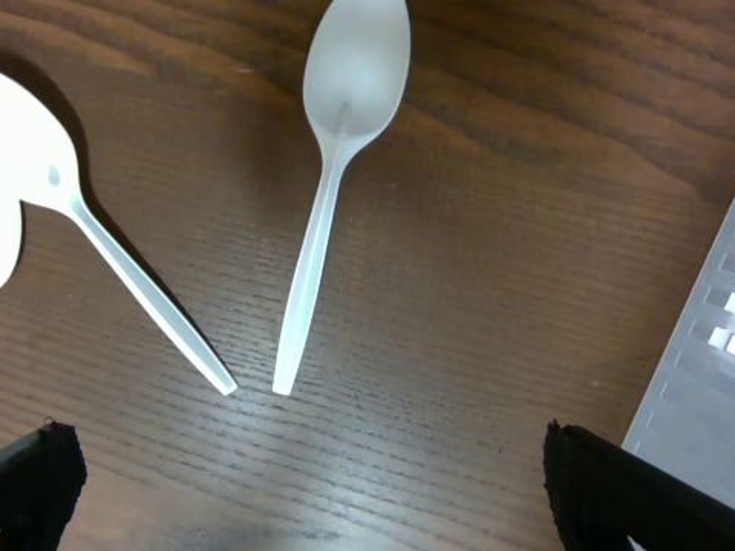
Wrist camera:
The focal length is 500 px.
Q: If a printed copy of the photo were rotated by 180 degrees once, where would the white spoon located at (13, 132) be, right or left?
A: Right
Q: Moving the white perforated plastic tray located at (712, 421) away from the photo's centre by pushing: which side is the pusher on, right or left?
A: Left
